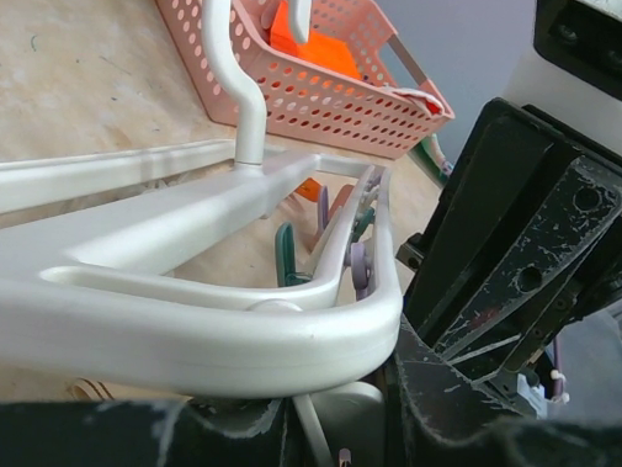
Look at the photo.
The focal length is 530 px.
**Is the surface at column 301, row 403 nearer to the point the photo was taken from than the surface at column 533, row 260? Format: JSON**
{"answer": true}

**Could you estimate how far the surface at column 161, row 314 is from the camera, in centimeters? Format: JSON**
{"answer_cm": 7.9}

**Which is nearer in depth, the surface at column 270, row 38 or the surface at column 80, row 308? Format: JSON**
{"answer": "surface at column 80, row 308"}

